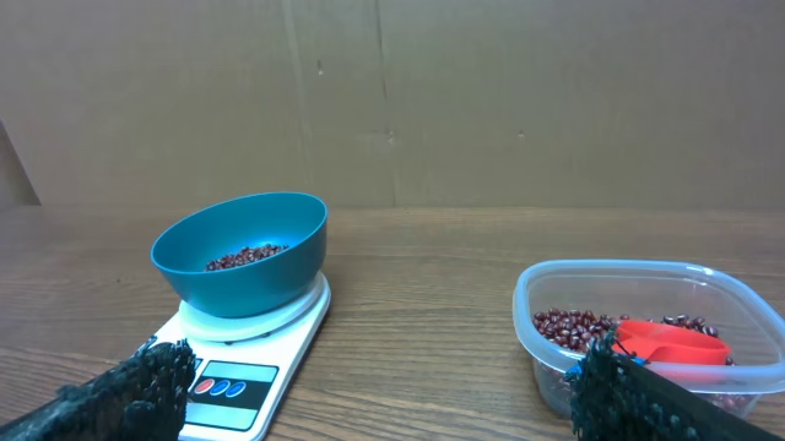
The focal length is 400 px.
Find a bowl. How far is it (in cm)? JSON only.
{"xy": [279, 218], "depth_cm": 46.4}
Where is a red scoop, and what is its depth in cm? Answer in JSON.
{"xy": [666, 343], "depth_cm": 24.7}
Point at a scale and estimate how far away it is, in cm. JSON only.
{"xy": [249, 349], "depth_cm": 34.4}
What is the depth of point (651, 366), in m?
0.222
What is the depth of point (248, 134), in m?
0.668
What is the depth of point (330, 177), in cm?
66.2
